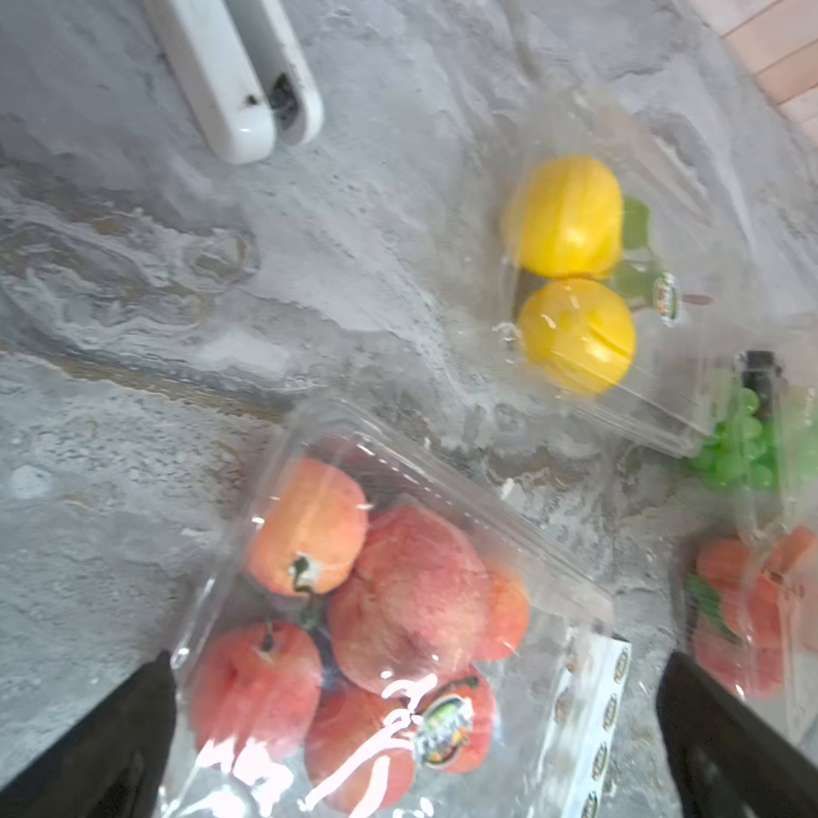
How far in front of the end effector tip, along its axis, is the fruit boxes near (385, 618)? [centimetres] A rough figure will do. 6 centimetres ahead.
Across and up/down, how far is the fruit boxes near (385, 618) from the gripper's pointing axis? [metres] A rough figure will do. You'd move 0.01 metres to the left and 0.06 metres down.
